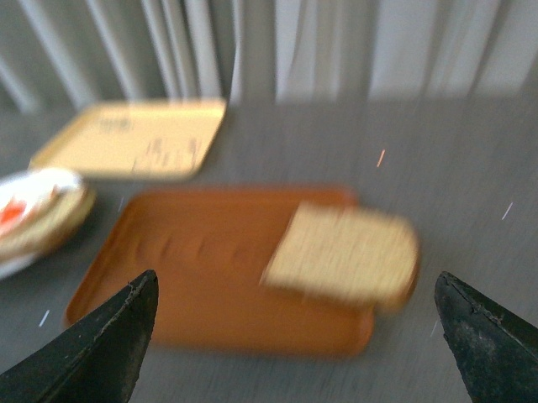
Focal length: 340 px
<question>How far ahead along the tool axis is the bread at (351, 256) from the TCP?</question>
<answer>0.180m</answer>
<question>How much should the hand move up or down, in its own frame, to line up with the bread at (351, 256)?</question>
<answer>down 0.135m</answer>
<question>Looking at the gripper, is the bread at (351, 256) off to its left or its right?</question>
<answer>right</answer>
